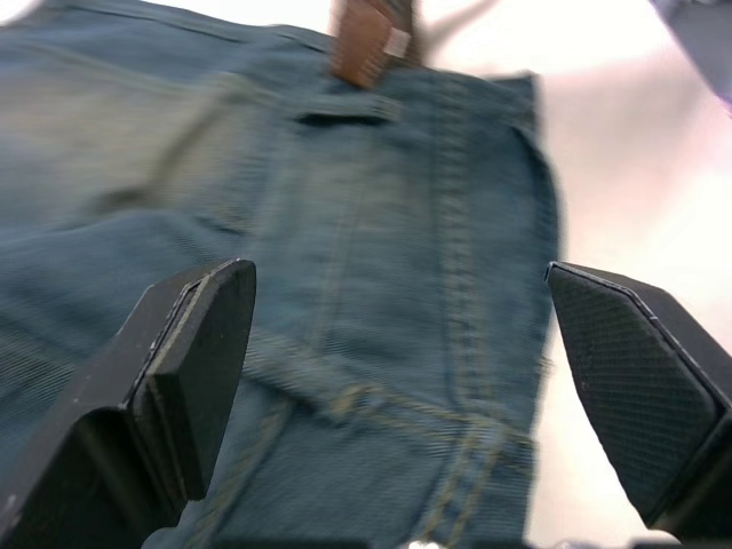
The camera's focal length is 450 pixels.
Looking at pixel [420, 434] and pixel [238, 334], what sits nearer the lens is pixel [238, 334].
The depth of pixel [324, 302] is 0.203 m.
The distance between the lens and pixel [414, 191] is 0.249 m.
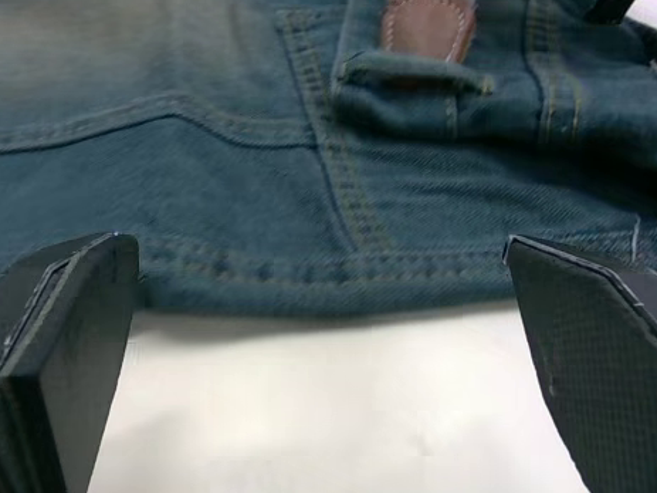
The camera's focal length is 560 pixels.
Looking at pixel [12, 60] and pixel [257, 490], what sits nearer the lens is pixel [257, 490].
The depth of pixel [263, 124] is 0.194 m.
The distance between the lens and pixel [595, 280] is 0.077 m.
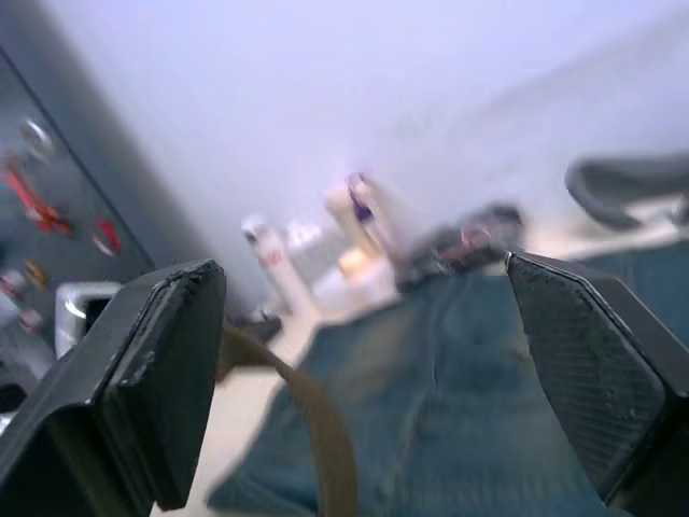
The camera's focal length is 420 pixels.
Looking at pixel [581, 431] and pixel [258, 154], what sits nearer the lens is pixel [581, 431].
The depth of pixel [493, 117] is 0.647 m.
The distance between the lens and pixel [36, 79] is 0.816 m.
